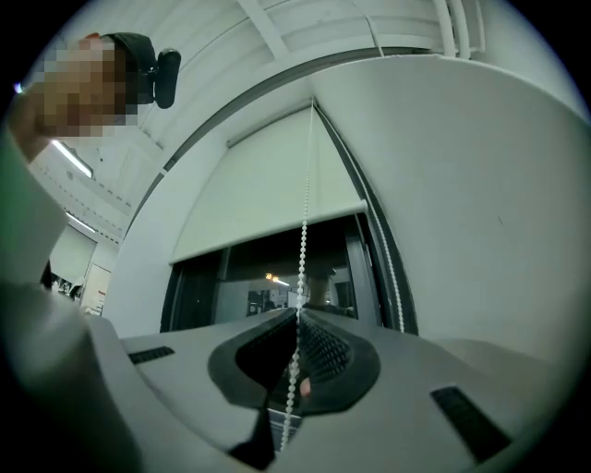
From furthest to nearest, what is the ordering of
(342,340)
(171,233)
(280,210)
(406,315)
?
(171,233), (280,210), (406,315), (342,340)

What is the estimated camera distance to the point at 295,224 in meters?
0.29

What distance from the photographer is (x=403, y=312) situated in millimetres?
152

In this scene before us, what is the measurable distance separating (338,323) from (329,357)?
20mm

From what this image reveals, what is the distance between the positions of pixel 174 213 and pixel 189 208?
0.310 ft

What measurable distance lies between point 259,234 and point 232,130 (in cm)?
114.1

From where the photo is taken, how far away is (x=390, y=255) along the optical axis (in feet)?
0.65

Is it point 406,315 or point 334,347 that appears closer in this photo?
point 334,347

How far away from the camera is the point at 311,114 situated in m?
0.65

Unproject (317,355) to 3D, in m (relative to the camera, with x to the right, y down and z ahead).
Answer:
(0.013, 0.077, 0.074)

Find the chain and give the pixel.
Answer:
(304, 231)

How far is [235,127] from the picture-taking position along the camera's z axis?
2.954ft

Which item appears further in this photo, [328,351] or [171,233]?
[171,233]

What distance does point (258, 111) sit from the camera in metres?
0.82

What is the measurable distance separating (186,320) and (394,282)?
25.30 inches

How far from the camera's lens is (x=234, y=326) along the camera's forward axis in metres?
0.06

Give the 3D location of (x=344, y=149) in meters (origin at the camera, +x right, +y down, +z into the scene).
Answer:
(0.144, -0.264, 0.366)

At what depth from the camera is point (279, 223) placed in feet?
1.01
